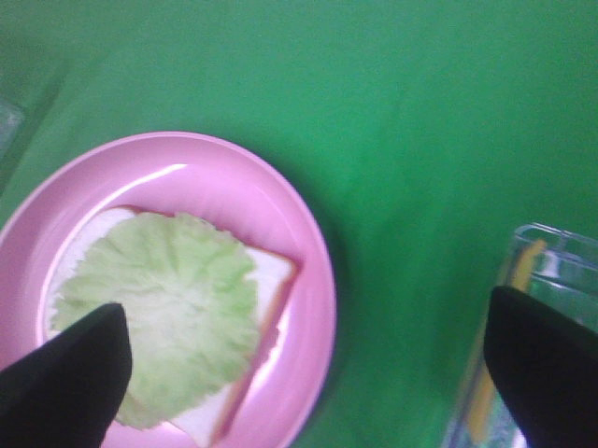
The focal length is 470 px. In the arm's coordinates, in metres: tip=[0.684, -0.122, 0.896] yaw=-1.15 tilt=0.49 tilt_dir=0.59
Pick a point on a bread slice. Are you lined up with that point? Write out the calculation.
Bread slice: pixel (202, 422)
Spot straight below the gripper: (315, 292)
Gap right in the picture ≈ -0.061 m
Gap up in the picture ≈ -0.068 m
Picture right, in the arm's axes = (cos(yaw), sin(yaw)) = (cos(-1.15), sin(-1.15)) = (0.408, -0.913)
Picture up, in the arm's axes = (-sin(yaw), cos(yaw)) = (0.913, 0.408)
Move = gap right × picture right + gap up × picture up = -0.061 × (0.408, -0.913) + (-0.068) × (0.913, 0.408) = (-0.087, 0.028) m
Target = tip + move = (0.684, -0.122) + (-0.087, 0.028) = (0.597, -0.094) m
Length of the move = √((-0.087)² + 0.028²) = 0.091 m
Lined up (within 0.02 m)? 0.091 ≥ 0.02, so no
